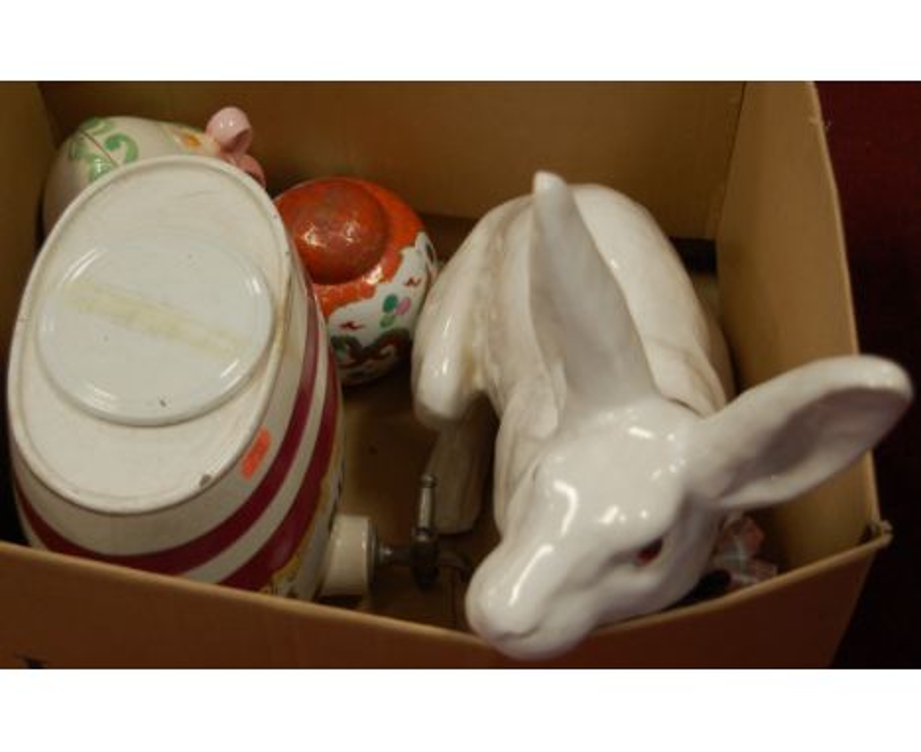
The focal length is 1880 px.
How much further from the lens than the spot at 290,434 is the spot at 276,91? Tell me briefly. Answer: Looks like 7.1 inches.
Give me the depth of the oval ceramic lid at 154,325. Answer in a sentence. Answer: The oval ceramic lid at 154,325 sits about 39.1 inches away.
How much distance separates the camera from the spot at 278,438? Tell me briefly. Answer: Looks like 39.0 inches.
What's the length of the vector from the spot at 126,619 to the oval ceramic lid at 154,325? Tell me briefly. Answer: Approximately 6.2 inches.
Would the spot at 126,619 be more than 81 inches from the camera in this shot? Reply YES or NO. Answer: NO
